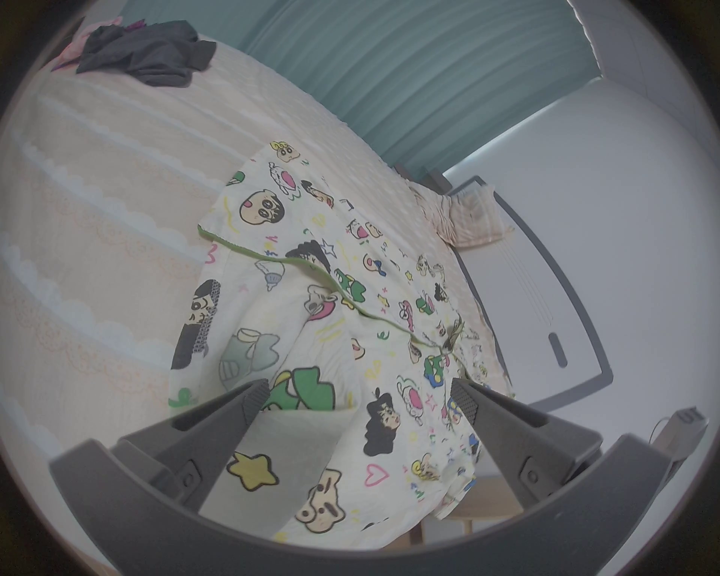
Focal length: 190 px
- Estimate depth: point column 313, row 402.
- roughly 11.8 cm
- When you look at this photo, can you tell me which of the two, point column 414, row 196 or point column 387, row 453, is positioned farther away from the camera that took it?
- point column 414, row 196
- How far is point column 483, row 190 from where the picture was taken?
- roughly 99.9 cm
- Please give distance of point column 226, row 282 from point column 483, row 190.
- roughly 137.2 cm
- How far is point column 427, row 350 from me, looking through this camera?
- roughly 27.8 cm
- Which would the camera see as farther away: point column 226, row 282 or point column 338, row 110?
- point column 338, row 110
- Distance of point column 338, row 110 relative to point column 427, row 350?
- roughly 150.5 cm
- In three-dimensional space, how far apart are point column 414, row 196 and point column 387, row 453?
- roughly 113.9 cm
